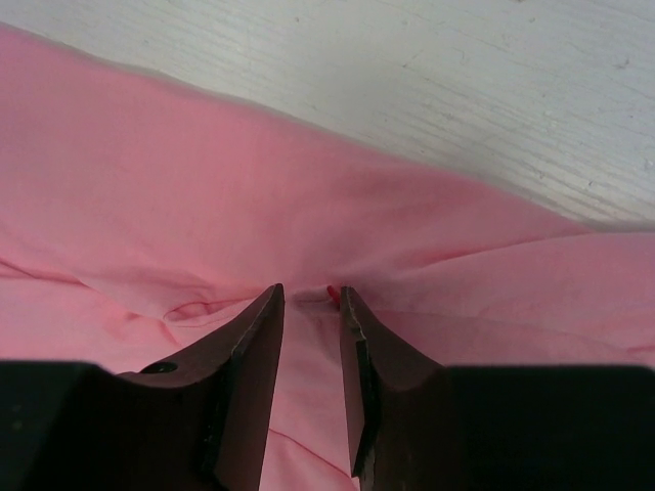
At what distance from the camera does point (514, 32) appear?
I'd estimate 14 cm.

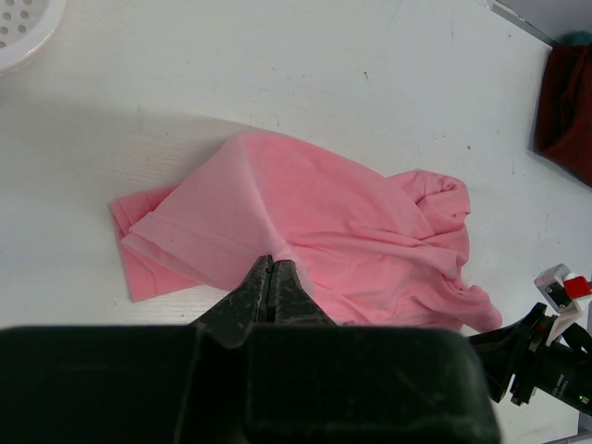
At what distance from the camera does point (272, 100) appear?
I'd estimate 39 cm.

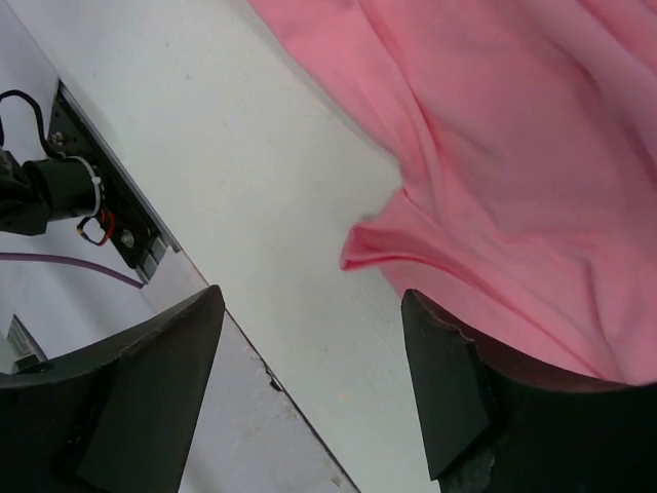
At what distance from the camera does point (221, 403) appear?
I'd estimate 42 cm.

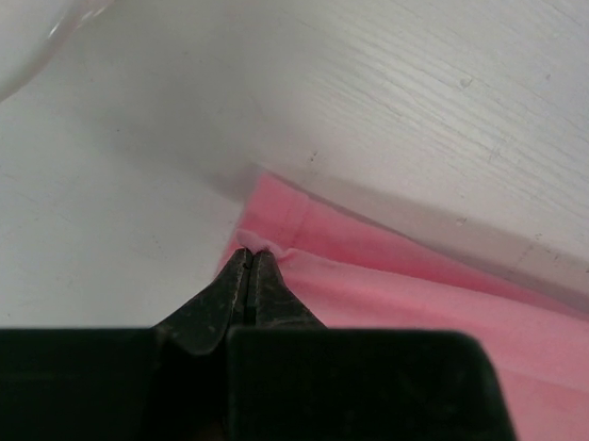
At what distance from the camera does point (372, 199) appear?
I'd estimate 19 cm.

